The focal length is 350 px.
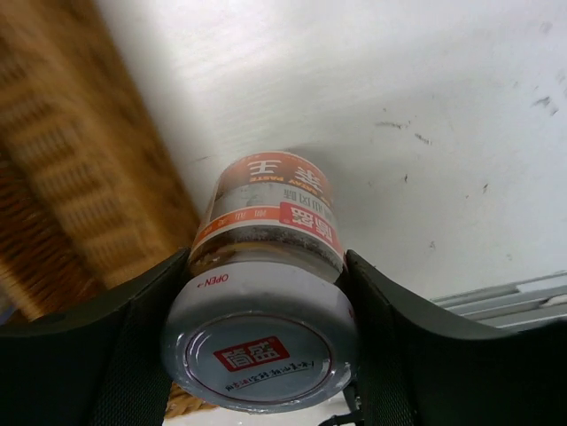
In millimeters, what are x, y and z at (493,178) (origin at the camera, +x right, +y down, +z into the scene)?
(129, -24, 212)

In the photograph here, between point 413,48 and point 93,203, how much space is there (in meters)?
0.21

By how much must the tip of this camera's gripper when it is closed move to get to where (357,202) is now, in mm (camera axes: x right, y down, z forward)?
(54, -26, 75)

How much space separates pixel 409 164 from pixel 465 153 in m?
0.03

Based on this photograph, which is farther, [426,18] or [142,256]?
[142,256]

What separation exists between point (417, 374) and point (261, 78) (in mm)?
170

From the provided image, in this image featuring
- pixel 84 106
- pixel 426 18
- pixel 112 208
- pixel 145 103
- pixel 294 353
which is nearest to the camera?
pixel 294 353

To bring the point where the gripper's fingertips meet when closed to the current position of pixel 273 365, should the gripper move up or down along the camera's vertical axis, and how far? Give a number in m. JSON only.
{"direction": "down", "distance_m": 0.024}

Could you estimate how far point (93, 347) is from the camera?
6.8 centimetres

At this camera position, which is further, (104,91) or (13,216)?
(13,216)

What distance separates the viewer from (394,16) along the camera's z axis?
17.3cm

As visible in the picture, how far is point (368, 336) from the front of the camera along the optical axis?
0.330 ft

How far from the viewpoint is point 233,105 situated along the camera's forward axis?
0.20m

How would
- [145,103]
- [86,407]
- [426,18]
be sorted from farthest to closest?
1. [145,103]
2. [426,18]
3. [86,407]

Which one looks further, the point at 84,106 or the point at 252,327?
the point at 84,106

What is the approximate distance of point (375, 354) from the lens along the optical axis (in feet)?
0.31

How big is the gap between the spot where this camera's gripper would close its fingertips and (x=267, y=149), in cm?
8.5

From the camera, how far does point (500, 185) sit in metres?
0.21

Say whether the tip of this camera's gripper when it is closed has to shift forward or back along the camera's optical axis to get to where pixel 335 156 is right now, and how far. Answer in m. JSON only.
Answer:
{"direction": "forward", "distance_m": 0.061}

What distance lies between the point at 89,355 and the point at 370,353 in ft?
0.23

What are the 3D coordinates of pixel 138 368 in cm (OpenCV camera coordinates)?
(-3.8, 3.9, 8.9)

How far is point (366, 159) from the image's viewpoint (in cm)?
21.0

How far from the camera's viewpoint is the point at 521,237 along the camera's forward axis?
0.23 meters

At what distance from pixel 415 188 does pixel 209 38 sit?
0.15 m

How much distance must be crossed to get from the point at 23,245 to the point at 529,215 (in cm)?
31.8

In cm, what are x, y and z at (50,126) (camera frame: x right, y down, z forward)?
(-14.0, -5.5, 20.5)

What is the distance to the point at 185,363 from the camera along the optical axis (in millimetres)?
94
